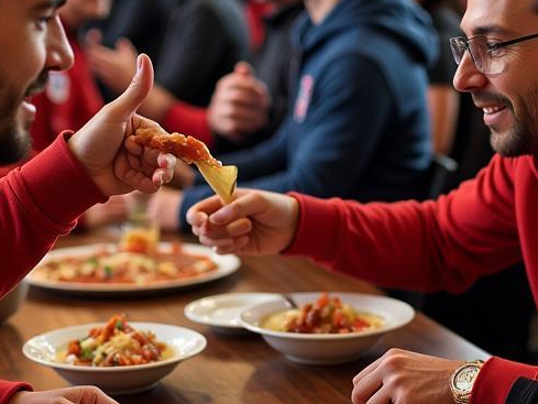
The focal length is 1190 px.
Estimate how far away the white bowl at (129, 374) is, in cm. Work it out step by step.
Endpoints: (23, 355), (206, 344)
Real span ≈ 32.2 cm
Apparent span = √((206 - 23)² + (355 - 344)²) = 183 px
Depth = focal length · real span / apparent span = 1190 · 32.2 / 183 = 209.4 cm
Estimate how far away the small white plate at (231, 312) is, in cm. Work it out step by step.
Endpoints: (184, 315), (281, 297)
Real span ≈ 21.3 cm
Apparent span = √((281 - 184)² + (315 - 297)²) = 99 px
Depth = focal length · real span / apparent span = 1190 · 21.3 / 99 = 256.0 cm
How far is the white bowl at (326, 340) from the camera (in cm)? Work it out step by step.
Endpoints: (240, 320), (413, 320)
Real span ≈ 31.8 cm
Apparent span = 413 - 240 = 173 px
Depth = focal length · real span / apparent span = 1190 · 31.8 / 173 = 218.7 cm
